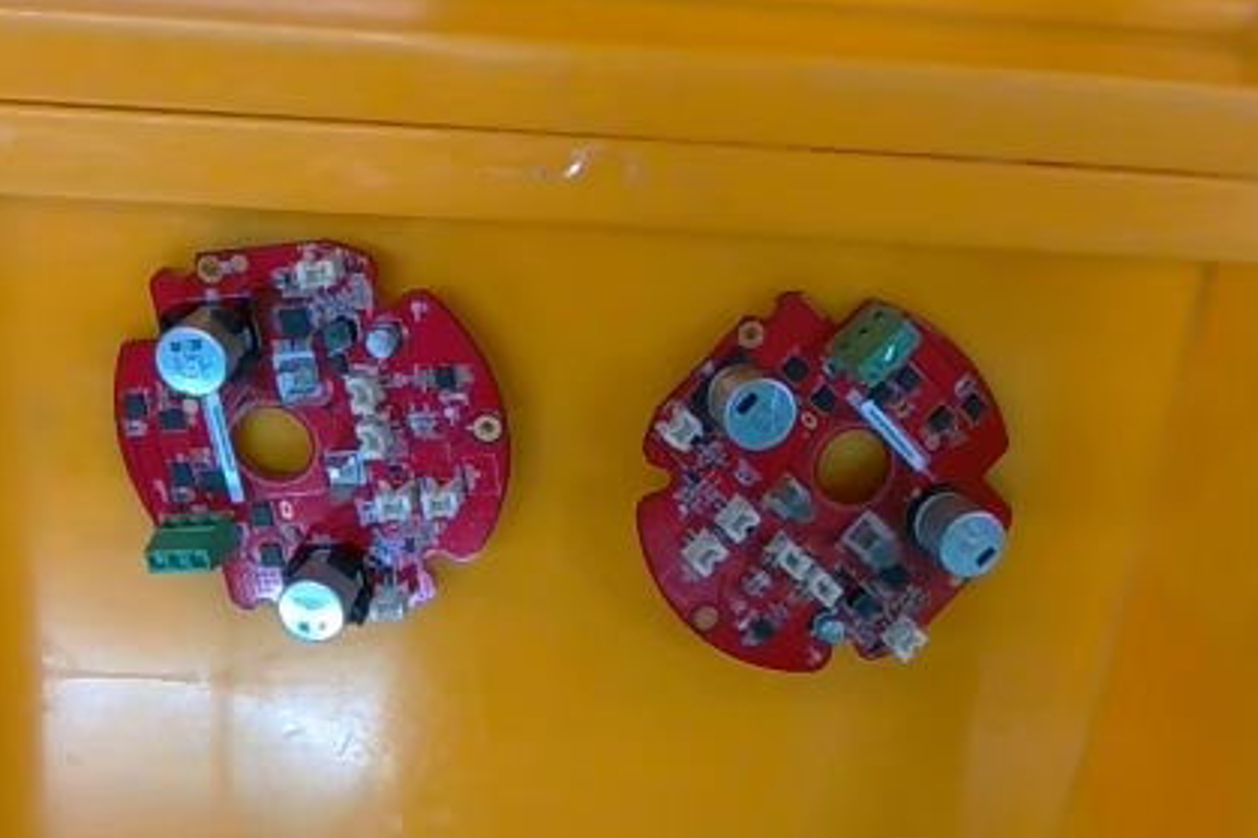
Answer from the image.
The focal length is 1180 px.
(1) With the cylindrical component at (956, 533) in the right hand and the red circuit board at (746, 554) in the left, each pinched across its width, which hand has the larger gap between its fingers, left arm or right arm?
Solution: left arm
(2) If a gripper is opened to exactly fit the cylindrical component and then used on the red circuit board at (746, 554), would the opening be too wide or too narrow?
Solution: too narrow
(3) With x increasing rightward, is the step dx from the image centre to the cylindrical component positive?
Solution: yes
